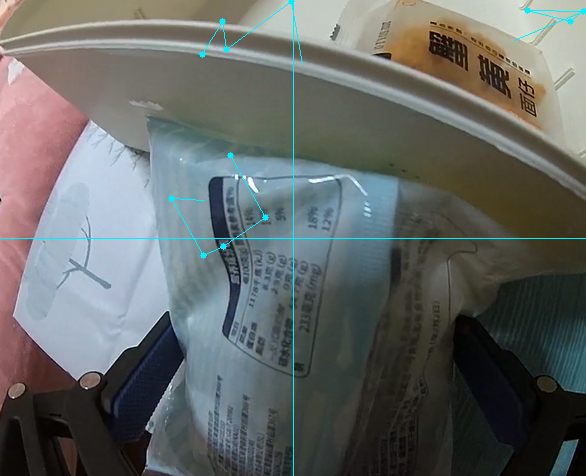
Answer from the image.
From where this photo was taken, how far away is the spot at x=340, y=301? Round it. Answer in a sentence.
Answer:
I'd estimate 6 cm.
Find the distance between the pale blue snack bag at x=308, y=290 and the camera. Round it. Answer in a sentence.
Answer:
The pale blue snack bag at x=308, y=290 sits about 6 cm away.
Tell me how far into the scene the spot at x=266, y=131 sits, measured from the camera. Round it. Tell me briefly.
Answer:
Estimated at 7 cm.
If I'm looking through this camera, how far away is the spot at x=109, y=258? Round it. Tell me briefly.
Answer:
12 cm from the camera.
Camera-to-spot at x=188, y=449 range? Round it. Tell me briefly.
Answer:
Looks like 9 cm.
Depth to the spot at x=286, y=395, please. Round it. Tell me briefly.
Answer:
Close to 7 cm.
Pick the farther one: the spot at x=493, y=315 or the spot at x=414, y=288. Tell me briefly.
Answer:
The spot at x=493, y=315, by depth.
